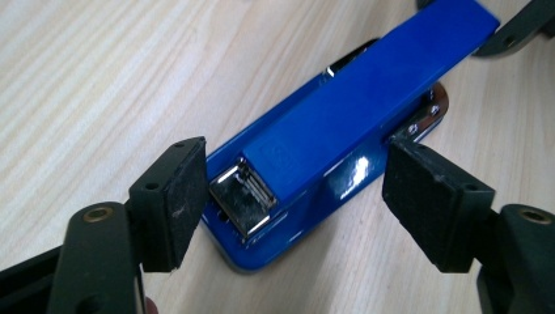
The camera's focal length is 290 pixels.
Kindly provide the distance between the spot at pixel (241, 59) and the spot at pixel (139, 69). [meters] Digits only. 0.050
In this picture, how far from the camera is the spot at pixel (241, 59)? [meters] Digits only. 0.149
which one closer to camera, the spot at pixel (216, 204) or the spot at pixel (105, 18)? spot at pixel (216, 204)
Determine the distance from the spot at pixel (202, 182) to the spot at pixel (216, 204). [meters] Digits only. 0.017
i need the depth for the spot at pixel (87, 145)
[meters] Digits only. 0.121
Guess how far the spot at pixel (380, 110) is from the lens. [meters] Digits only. 0.099
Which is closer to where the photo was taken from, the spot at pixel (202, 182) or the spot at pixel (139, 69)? spot at pixel (202, 182)
